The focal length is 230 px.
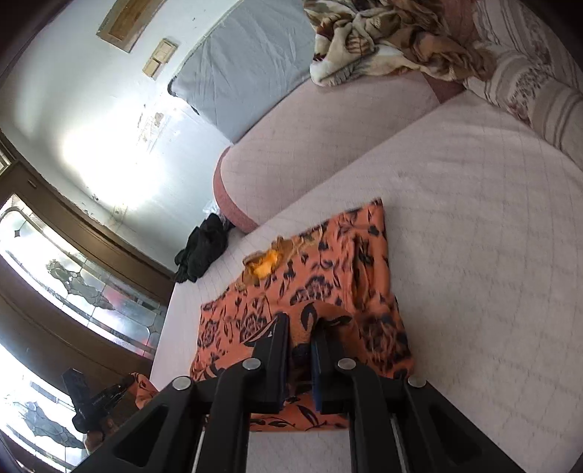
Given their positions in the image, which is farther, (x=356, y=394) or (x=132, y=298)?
(x=132, y=298)

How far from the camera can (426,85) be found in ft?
1.196

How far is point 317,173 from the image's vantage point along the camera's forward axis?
558mm

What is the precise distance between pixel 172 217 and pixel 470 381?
52.10 inches

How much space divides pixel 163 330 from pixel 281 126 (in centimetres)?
84.1

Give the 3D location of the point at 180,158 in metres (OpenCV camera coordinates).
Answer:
(-0.493, -0.358, 0.899)

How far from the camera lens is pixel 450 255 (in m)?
0.197

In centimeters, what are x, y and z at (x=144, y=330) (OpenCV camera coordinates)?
(-85.4, 52.0, 103.9)

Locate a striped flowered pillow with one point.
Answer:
[525, 71]

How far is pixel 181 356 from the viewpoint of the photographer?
500mm

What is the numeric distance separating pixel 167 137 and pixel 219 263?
62.0 centimetres

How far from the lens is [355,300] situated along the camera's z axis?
23.4 cm

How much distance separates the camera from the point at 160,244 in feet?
4.248

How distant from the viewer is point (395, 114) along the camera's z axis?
0.427 meters

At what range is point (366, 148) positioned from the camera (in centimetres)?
48.8

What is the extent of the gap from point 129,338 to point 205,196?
0.894 meters

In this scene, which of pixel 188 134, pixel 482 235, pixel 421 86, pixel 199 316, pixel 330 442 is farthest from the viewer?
pixel 188 134

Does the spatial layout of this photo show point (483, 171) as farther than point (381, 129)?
No
